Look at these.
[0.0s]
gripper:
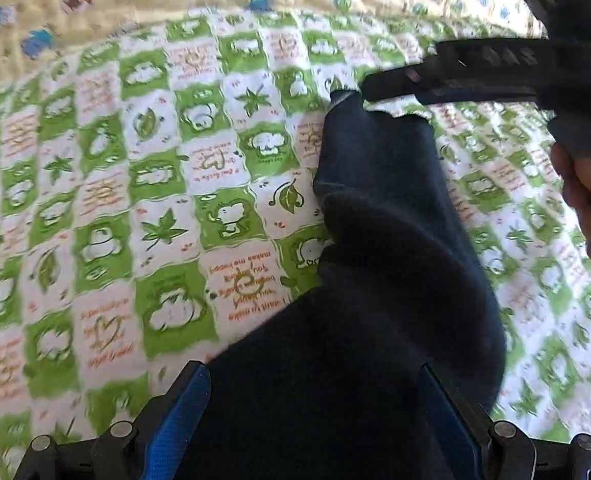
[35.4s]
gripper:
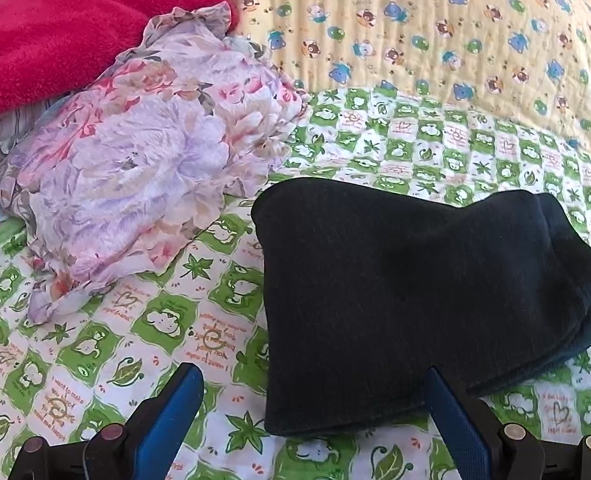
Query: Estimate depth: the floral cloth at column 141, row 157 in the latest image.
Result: 299 mm
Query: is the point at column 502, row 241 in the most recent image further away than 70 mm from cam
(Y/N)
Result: Y
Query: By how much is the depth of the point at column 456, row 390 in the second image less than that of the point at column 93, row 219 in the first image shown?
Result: 90 mm
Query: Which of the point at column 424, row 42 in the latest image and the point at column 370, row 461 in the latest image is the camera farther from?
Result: The point at column 424, row 42 in the latest image
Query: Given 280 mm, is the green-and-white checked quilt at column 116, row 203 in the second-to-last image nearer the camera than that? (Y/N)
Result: Y
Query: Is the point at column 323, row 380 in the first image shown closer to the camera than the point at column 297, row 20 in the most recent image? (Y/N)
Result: Y
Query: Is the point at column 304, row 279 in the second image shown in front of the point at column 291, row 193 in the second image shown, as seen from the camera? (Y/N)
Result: Y
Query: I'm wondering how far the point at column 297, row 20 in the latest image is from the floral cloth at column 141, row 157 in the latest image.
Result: 363 mm
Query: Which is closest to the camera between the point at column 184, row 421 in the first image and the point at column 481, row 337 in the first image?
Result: The point at column 184, row 421 in the first image
